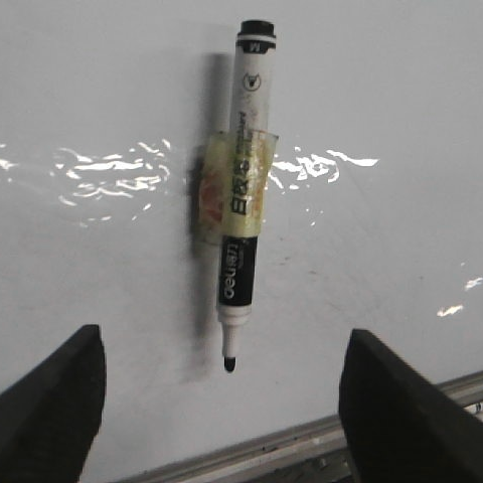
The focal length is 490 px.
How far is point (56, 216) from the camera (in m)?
0.189
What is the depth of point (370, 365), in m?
0.097
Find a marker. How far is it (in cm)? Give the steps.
Pixel: (246, 175)
Edges: (233, 370), (261, 21)
Apparent size = √((261 - 233)² + (370 - 21)²) = 350 px
Real size ≈ 13.2 cm
Distance = focal length × real size / apparent size = 490 × 13.2 / 350 = 18.5 cm
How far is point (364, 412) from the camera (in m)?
0.100
